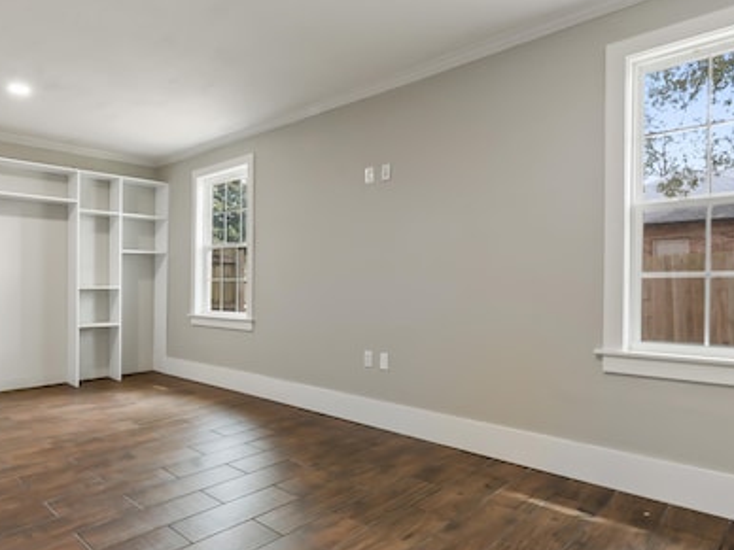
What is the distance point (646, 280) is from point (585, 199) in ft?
1.70

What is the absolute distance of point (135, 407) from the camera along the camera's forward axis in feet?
13.4

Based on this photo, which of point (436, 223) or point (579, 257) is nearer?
point (579, 257)

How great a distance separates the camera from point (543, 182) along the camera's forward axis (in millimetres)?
3026

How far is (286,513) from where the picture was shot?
2.31 metres

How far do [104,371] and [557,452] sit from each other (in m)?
4.59

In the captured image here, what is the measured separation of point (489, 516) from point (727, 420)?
117 centimetres

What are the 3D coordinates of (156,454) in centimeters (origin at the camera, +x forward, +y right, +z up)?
(298, -132, -111)

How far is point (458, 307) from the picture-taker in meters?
3.36

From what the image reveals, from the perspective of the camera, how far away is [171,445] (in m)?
3.16

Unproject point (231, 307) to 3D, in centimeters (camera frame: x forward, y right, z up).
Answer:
(505, -142, -33)

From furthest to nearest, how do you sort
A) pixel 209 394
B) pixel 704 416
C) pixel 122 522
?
pixel 209 394, pixel 704 416, pixel 122 522

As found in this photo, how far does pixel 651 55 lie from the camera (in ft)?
9.02

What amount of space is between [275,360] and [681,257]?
10.00 feet

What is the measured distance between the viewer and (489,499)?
2590 mm

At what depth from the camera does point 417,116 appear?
3.56 metres

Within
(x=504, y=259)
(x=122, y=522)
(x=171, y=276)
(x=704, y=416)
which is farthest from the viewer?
(x=171, y=276)

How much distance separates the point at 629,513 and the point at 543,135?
198 cm

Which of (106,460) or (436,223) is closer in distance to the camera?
(106,460)

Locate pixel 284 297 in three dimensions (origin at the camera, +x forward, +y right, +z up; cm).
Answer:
(438, -75, -20)

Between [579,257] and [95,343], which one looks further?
[95,343]

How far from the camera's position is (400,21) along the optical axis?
2.87m

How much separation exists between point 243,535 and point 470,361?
1.77 meters
